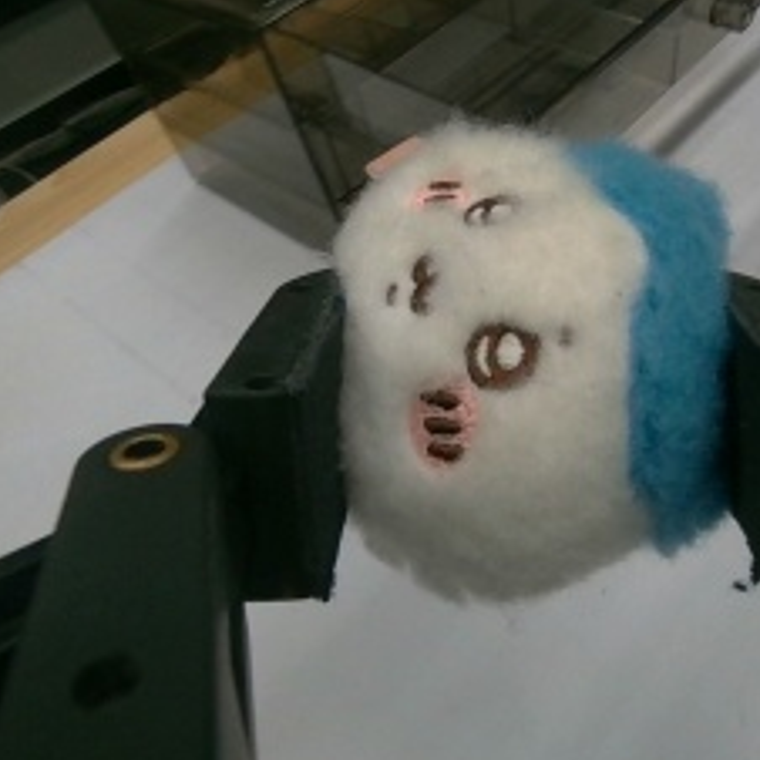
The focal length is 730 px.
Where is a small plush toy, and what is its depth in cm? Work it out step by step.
Pixel: (529, 247)
Opposite edges: (346, 361), (719, 366)
Size in the image = sqrt((719 - 346)**2 + (366 - 361)**2) = 373 px
Actual size ~ 5.0 cm
Depth = focal length * actual size / size in the image = 730 * 5.0 / 373 = 9.8 cm
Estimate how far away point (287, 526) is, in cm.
8.3
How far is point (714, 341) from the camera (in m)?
0.096
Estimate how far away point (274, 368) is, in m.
0.083
